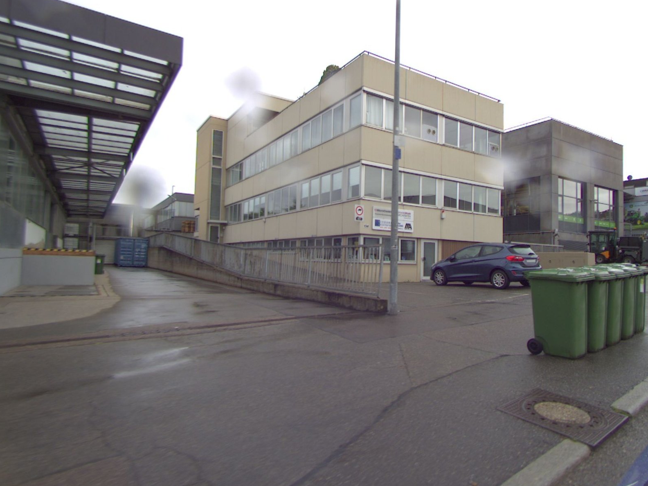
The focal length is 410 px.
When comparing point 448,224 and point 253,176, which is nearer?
point 448,224

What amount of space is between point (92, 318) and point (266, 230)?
65.5 ft

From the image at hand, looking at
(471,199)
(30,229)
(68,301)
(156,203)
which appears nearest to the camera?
(68,301)

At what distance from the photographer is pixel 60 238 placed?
33202 millimetres

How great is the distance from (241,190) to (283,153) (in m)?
7.53

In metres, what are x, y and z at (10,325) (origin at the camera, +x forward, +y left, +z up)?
(7.01, 5.22, -1.32)

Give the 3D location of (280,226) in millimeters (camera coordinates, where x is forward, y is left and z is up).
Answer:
(25624, 2691, 1014)

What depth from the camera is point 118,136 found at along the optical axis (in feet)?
45.6

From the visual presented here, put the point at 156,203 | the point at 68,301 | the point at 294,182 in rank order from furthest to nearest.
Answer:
1. the point at 156,203
2. the point at 294,182
3. the point at 68,301

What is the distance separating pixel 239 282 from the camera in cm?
1570

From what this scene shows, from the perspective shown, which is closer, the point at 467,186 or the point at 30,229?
the point at 30,229

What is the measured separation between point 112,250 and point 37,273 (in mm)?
33957

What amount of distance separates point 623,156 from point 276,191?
26.7m

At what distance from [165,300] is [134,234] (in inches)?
1683

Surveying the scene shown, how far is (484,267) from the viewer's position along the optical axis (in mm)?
13050

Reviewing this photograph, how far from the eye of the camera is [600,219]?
94.8ft

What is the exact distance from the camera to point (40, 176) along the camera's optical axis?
717 inches

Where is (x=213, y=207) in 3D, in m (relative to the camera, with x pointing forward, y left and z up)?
(36.20, 9.68, 3.01)

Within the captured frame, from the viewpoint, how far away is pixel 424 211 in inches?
785

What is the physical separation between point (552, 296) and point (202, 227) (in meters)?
34.8

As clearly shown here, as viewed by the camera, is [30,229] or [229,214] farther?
[229,214]

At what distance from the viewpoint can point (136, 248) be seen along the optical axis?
39238mm

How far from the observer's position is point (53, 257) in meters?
13.9
